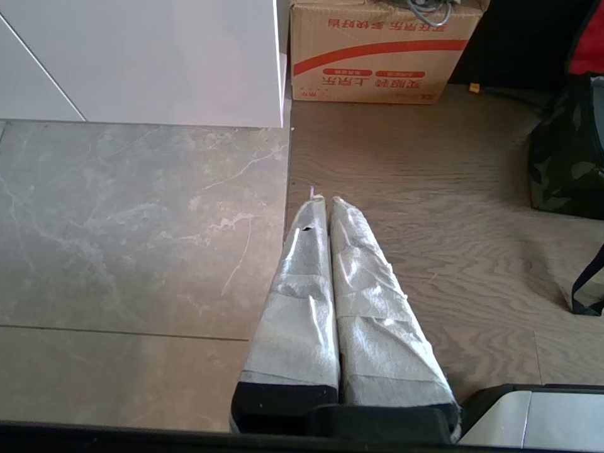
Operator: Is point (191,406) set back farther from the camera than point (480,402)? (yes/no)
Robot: yes
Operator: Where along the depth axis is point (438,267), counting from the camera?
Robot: ~74.0 cm
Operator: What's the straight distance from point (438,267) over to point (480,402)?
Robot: ~30.9 cm
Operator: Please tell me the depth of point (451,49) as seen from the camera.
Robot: ~72.3 cm
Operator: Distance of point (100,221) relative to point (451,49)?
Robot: ~71.5 cm
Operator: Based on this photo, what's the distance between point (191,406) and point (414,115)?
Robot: ~70.5 cm
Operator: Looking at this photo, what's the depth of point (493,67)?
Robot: ~83.1 cm
